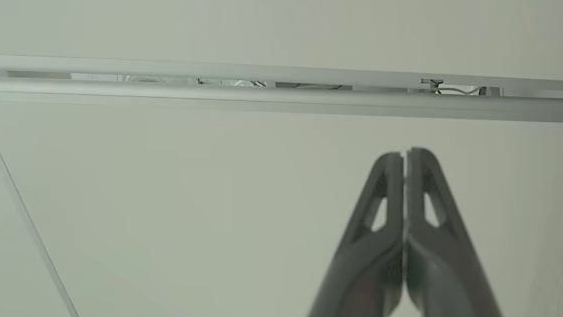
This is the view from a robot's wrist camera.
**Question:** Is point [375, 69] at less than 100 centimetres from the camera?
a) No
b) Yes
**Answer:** b

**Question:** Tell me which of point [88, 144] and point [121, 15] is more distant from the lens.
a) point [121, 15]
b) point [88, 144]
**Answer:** b

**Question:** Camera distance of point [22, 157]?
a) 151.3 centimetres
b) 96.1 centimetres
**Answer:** b

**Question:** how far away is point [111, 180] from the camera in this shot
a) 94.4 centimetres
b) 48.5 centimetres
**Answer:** a

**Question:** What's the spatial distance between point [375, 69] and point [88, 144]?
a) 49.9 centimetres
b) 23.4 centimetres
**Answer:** a

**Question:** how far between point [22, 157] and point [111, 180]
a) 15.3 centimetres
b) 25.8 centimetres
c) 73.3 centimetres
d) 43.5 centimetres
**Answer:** a

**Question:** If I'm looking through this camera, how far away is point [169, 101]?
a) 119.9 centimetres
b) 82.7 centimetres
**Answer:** b

